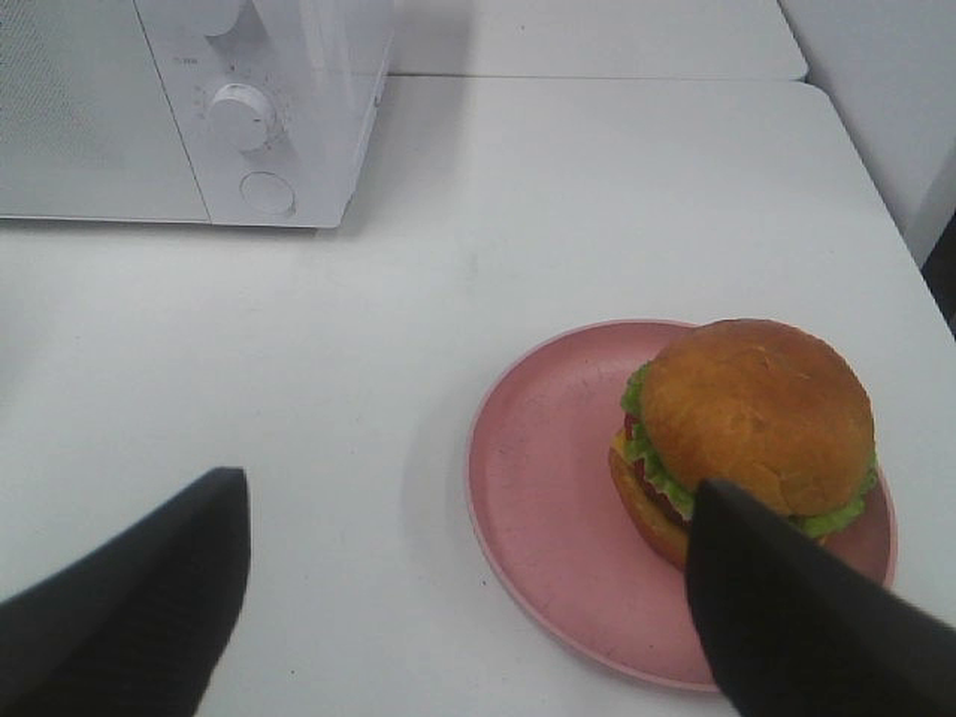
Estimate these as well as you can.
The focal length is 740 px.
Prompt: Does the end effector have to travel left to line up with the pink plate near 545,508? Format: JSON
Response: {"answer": false}

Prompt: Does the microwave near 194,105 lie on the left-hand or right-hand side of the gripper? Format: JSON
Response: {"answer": "left"}

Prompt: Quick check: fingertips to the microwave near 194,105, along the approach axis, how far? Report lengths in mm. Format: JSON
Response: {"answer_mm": 389}

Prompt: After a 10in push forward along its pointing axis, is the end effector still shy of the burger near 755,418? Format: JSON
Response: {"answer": false}

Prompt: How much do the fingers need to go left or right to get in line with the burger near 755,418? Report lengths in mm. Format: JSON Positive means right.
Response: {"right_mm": 107}

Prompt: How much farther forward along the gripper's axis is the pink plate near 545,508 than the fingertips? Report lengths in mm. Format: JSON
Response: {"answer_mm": 218}

